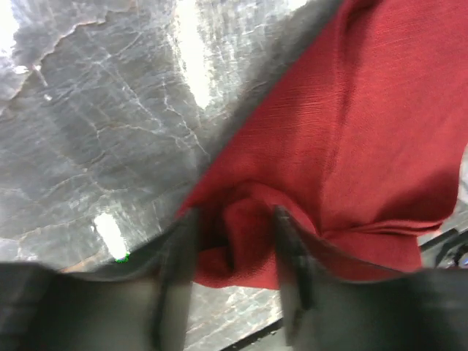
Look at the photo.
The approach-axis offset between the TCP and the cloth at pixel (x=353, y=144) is 4 centimetres.
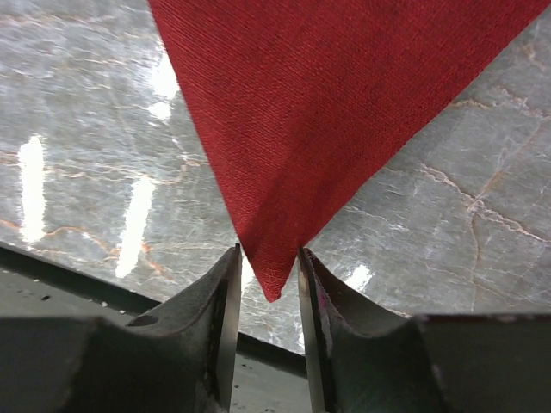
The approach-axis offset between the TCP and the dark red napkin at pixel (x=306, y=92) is 3 centimetres.
